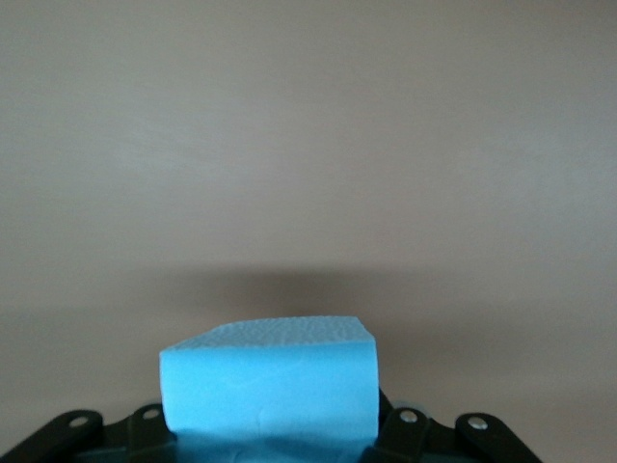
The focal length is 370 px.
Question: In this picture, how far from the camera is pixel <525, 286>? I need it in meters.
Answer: 0.335 meters from the camera.

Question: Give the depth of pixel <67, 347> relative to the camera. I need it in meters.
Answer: Depth: 0.271 meters.

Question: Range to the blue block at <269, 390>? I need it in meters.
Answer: 0.101 meters from the camera.

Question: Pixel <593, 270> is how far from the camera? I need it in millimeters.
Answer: Roughly 346 millimeters.

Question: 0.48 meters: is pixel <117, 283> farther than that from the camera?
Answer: no

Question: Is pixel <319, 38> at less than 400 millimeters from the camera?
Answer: yes

